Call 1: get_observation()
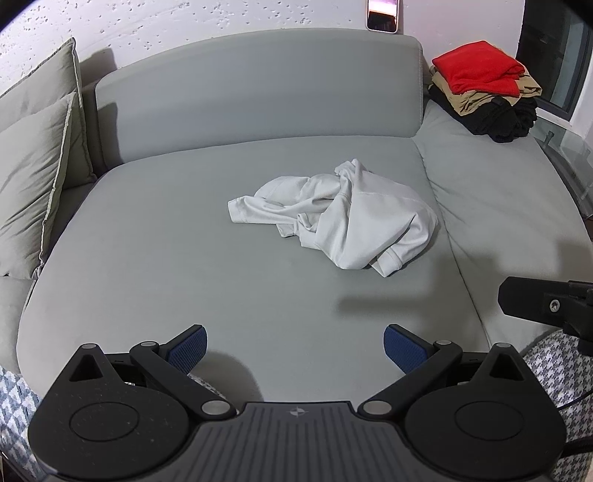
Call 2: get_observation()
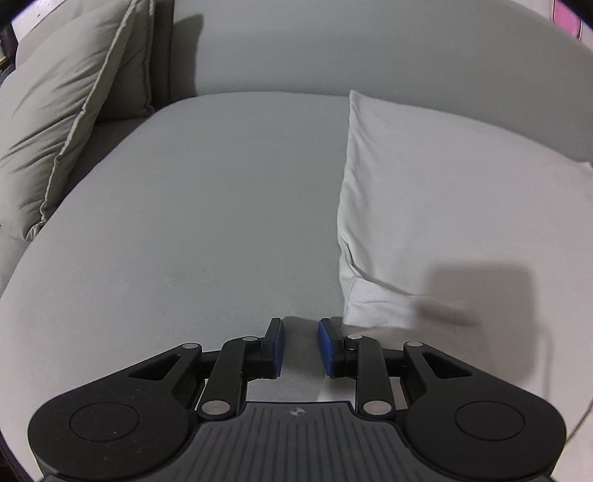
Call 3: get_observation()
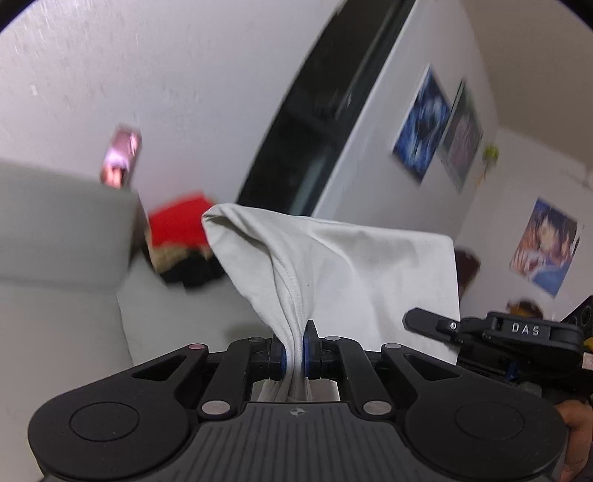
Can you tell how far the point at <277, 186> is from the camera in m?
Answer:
1.030 m
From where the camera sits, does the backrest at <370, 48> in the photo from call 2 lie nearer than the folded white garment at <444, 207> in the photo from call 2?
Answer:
no
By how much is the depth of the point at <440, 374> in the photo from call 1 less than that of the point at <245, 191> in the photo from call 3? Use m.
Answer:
0.862 m
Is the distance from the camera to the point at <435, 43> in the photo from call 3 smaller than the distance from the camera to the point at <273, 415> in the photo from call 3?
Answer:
no
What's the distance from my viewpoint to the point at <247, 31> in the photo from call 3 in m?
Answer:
0.587 m
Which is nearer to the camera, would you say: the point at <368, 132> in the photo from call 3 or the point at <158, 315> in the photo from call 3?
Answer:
the point at <158, 315> in the photo from call 3
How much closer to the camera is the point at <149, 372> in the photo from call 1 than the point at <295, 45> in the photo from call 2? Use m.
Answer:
0.257 m
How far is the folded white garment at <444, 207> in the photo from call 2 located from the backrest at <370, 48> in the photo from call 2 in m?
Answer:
0.281 m
